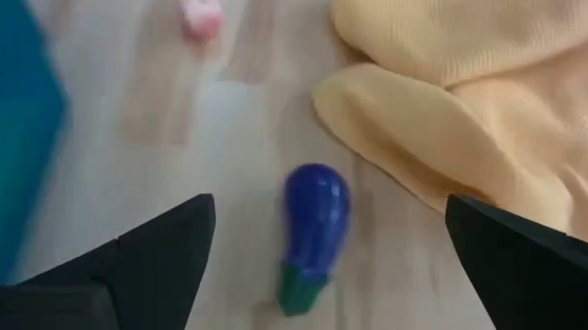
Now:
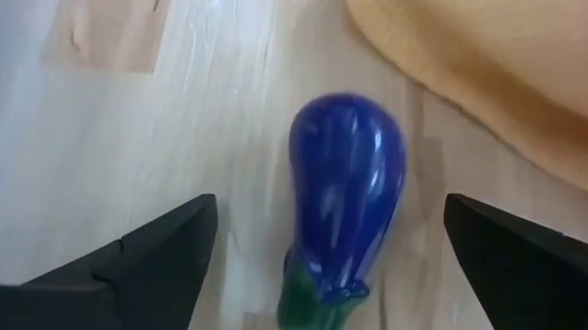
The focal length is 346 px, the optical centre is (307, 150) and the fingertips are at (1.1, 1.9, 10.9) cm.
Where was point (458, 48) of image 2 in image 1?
[380, 135]
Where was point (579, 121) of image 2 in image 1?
[448, 179]
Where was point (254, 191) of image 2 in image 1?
[257, 224]
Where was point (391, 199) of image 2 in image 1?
[344, 226]
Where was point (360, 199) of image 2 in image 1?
[326, 226]
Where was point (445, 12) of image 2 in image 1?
[372, 116]
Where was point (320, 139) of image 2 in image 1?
[302, 190]
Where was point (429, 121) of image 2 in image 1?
[365, 178]
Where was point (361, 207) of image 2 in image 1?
[327, 230]
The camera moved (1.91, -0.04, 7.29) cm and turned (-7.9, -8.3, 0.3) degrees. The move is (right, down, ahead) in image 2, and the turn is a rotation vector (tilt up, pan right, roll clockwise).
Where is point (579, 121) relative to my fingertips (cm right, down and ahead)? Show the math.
In image 1: (448, 179)
Lens distortion: small
Corrected for the turn = (448, 179) rotated by (7.9, 8.3, -0.3) degrees = (510, 131)
Shift in x = 510 − 579 = -69 px
Pixels from centre = 510 − 307 = 203 px
Depth = (focal length × move right − pixels from centre × move ahead) ÷ shift = (346 × 1.91 − 203 × 7.29) ÷ (-69) = (660.86 − 1479.87) ÷ (-69) = -819.01 ÷ (-69) = 11.9 cm
Right of the camera = (x − centre x) × depth ÷ focal length = (579 − 307) × 11.9 ÷ 346 = 9.4 cm
Down from the camera = (y − centre y) × depth ÷ focal length = (121 − 150) × 11.9 ÷ 346 = -1.0 cm
From the fingertips = (right, down, depth) − fingertips = (9.4, -1.0, 11.9) − (1.1, 1.9, 10.9) = (8.3, -2.9, 1.0) cm
Would the fingertips close on that exact spot? no
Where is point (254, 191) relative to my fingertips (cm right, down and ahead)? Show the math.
In image 1: (257, 224)
Lens distortion: small
Corrected for the turn = (257, 224) rotated by (7.9, 8.3, -0.3) degrees = (308, 175)
Shift in x = 308 − 254 = 54 px
Pixels from centre = 308 − 307 = 1 px
Depth = (focal length × move right − pixels from centre × move ahead) ÷ shift = (346 × 1.91 − 1 × 7.29) ÷ 54 = (660.86 − 7.29) ÷ 54 = 653.57 ÷ 54 = 12.1 cm
Right of the camera = (x − centre x) × depth ÷ focal length = (254 − 307) × 12.1 ÷ 346 = -1.9 cm
Down from the camera = (y − centre y) × depth ÷ focal length = (191 − 150) × 12.1 ÷ 346 = 1.4 cm
From the fingertips = (right, down, depth) − fingertips = (-1.9, 1.4, 12.1) − (1.1, 1.9, 10.9) = (-3.0, -0.5, 1.2) cm
Would the fingertips close on that exact spot? maybe
